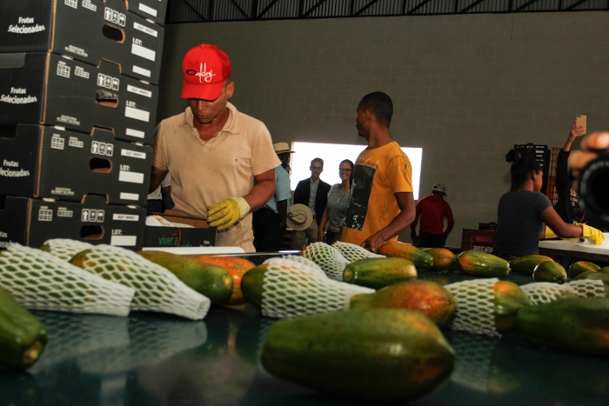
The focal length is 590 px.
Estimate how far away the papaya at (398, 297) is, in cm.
97.9
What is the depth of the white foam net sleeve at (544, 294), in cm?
121.5
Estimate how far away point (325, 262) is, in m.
1.791
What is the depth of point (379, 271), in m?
1.448
